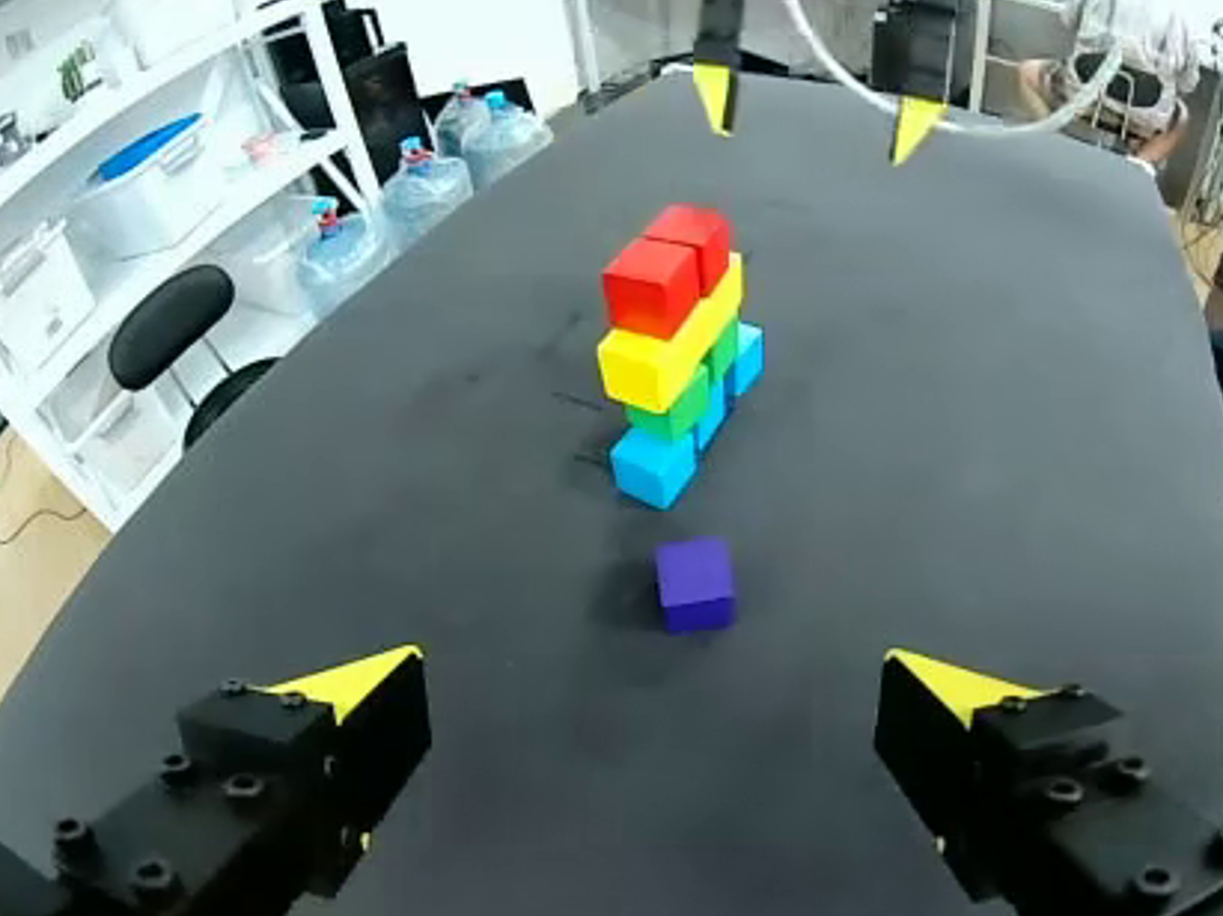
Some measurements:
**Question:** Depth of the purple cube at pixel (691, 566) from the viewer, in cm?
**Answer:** 26.0 centimetres

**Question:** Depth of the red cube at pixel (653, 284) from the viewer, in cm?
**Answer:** 24.7 centimetres

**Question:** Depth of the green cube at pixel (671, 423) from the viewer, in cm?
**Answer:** 28.9 centimetres

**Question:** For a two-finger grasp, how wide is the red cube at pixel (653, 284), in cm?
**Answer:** 4.2 centimetres

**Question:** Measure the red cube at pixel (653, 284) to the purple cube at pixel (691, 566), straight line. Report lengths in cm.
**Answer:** 11.8 centimetres

